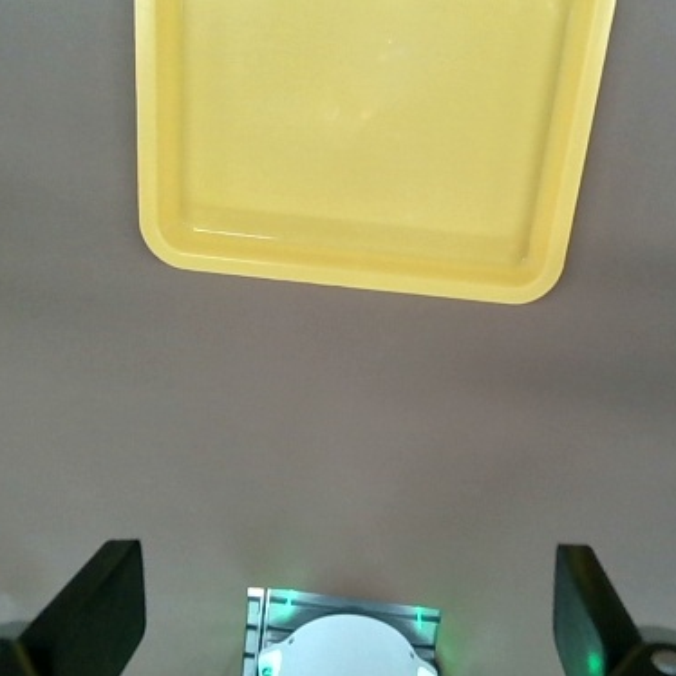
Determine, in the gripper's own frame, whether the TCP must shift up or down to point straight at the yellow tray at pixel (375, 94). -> up
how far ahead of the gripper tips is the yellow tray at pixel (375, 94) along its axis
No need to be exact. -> 39cm
